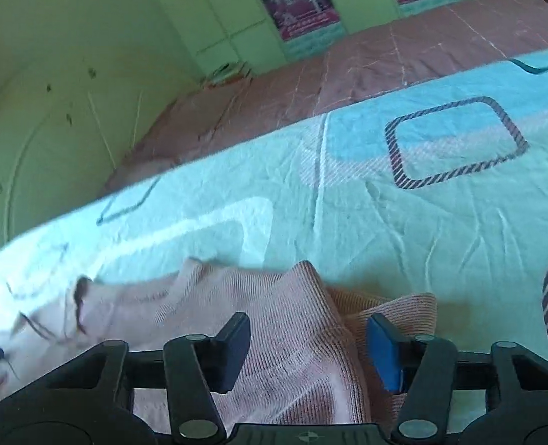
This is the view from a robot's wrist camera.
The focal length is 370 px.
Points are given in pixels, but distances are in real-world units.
Distance between the spot at pixel (338,198) and the spot at pixel (256,233) please
Reply in plain English.

Around 7.0 cm, point to point.

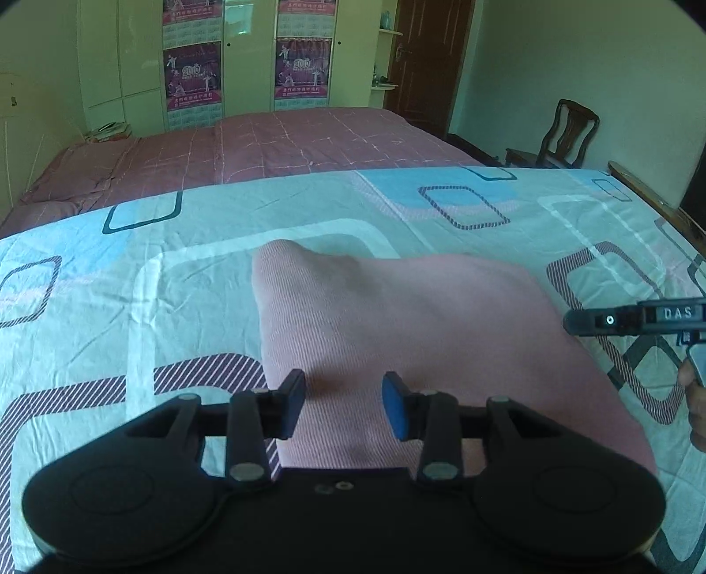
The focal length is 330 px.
Distance between the spot at pixel (537,89) and the spot at pixel (467,380) please
Reply in plain English.

Around 297.4 cm, point to point.

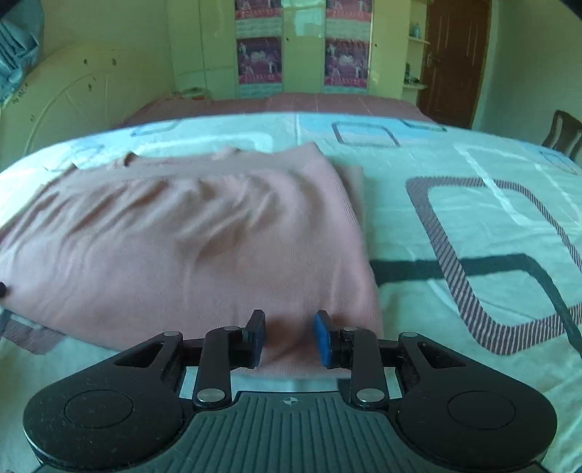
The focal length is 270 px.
Distance between the spot at pixel (229,96) and the spot at pixel (443,210) please
Reply in plain English.

Around 243.9 cm, point to point.

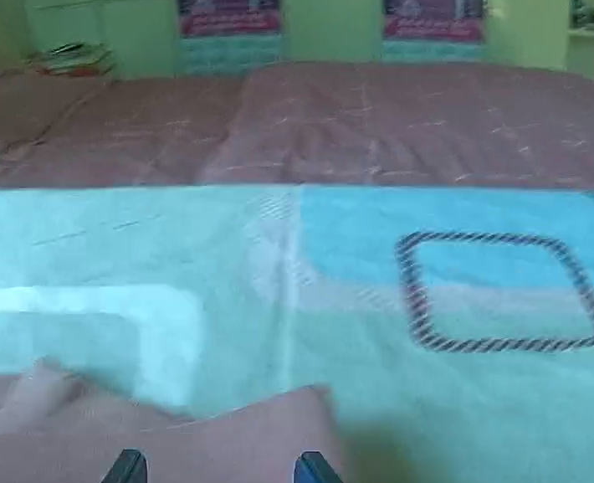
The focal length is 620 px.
Distance between the spot at pixel (487,90) and the spot at pixel (448,312) please
Reply in plain English.

Around 132.7 cm, point to point.

